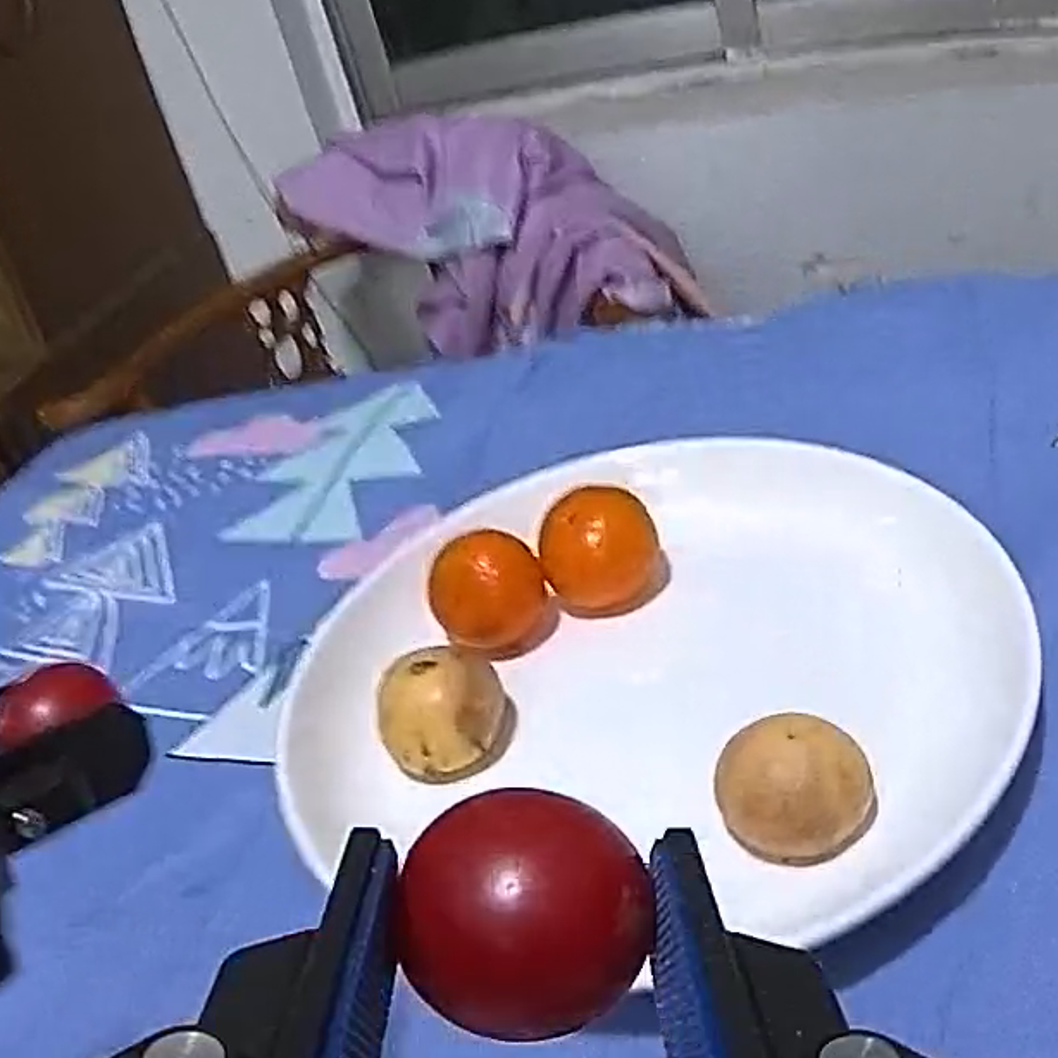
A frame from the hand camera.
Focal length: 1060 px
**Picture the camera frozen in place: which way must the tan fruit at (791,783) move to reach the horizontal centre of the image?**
left

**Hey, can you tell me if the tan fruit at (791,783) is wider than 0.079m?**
no

